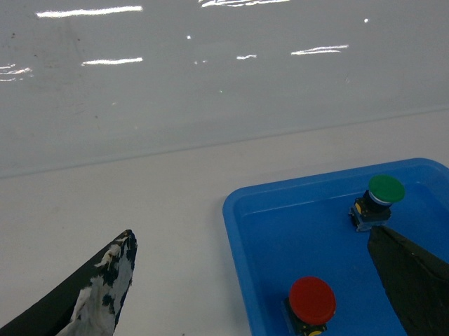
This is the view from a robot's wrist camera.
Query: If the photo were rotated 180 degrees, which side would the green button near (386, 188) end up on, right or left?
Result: Left
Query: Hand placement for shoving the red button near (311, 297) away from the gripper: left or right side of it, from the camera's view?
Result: Left
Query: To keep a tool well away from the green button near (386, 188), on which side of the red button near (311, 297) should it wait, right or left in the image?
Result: Left
